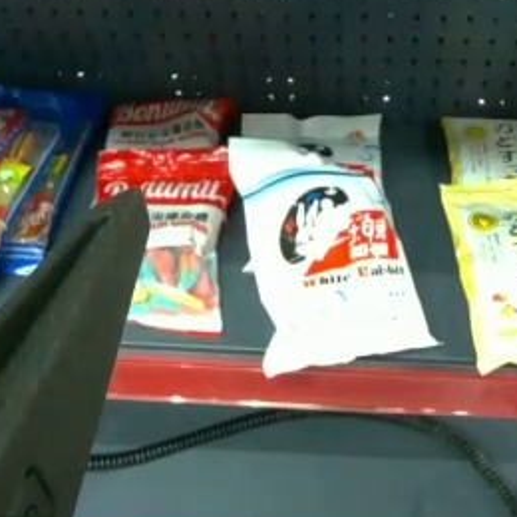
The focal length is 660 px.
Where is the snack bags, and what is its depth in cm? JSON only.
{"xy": [327, 243], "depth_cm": 48.4}
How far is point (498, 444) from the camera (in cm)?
79.7
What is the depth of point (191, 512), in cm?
75.0
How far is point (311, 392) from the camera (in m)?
0.47
